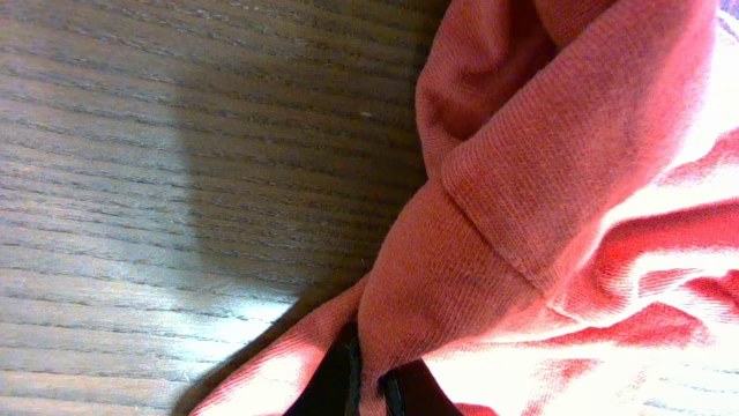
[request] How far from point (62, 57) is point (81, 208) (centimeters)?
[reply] 3.1 centimeters.
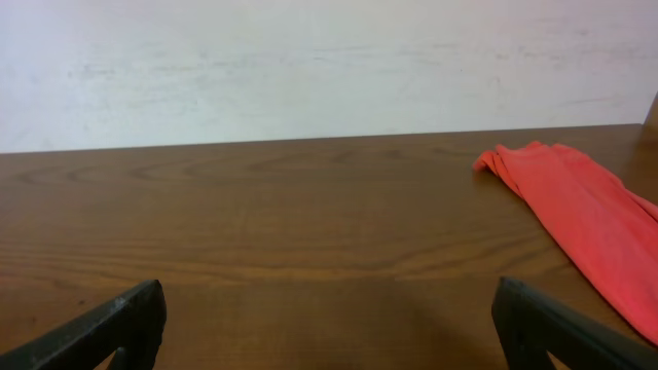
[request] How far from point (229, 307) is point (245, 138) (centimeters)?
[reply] 37.4 centimeters.
